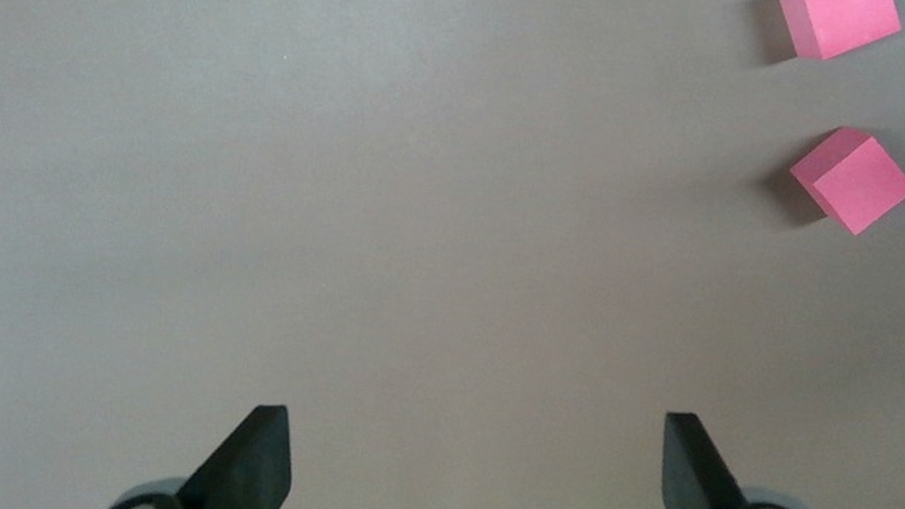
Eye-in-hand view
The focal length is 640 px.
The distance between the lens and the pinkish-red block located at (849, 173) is 51.3 cm.
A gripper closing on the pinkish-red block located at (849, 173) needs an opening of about 6.4 cm.
